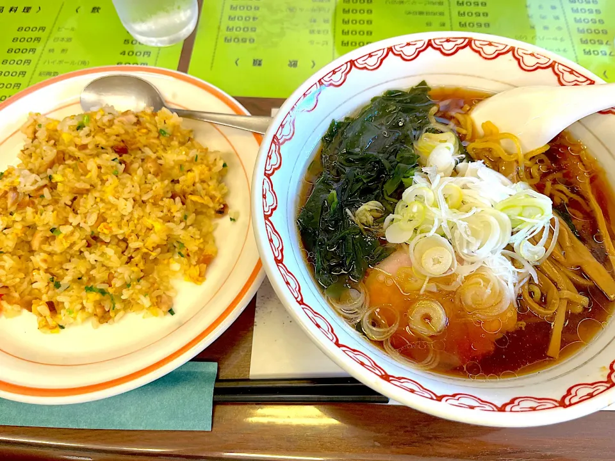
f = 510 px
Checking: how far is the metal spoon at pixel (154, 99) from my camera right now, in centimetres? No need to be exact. 36
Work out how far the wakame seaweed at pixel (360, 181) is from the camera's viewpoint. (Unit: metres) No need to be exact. 0.30
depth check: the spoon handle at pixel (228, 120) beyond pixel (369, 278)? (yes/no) yes
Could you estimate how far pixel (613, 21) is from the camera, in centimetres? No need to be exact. 42
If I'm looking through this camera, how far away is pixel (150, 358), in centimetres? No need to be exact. 27
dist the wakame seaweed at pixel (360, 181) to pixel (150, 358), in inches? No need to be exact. 6
